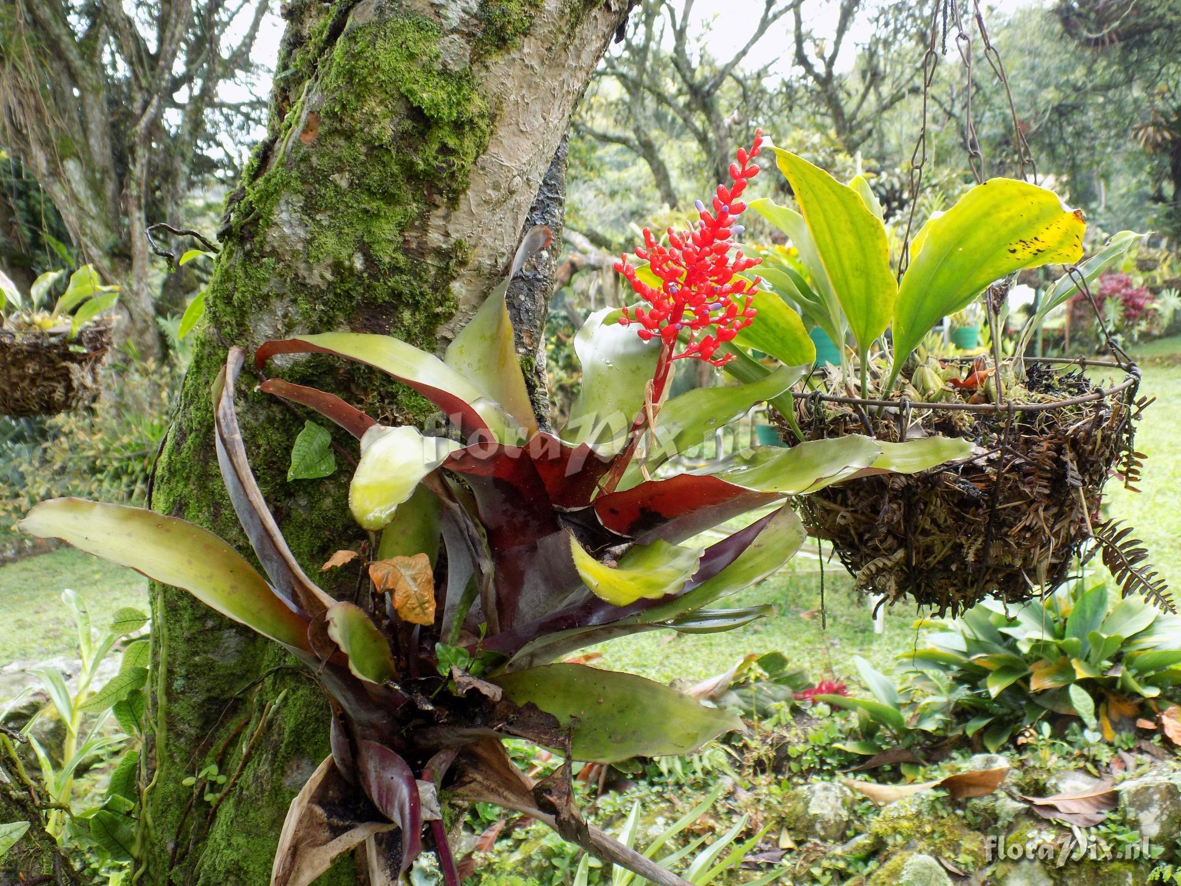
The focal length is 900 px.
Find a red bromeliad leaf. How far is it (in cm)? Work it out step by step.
Location: (254, 498)
Opposite edges: (214, 383), (310, 614)
Span in pixels = √((310 - 214)² + (614 - 383)²) = 250 px
True span ≈ 19.7 cm
Distance from the camera = focal length × true span / span in pixels = 900 × 19.7 / 250 = 70.9 cm
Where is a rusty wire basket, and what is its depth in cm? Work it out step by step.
Location: (980, 492)
Opposite edges: (810, 531), (1132, 439)
Span in pixels = √((1132 - 810)² + (531 - 439)²) = 335 px
True span ≈ 33.6 cm
Distance from the camera = focal length × true span / span in pixels = 900 × 33.6 / 335 = 90.3 cm
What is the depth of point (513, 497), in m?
0.703
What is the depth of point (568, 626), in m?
0.725
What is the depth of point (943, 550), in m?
0.917
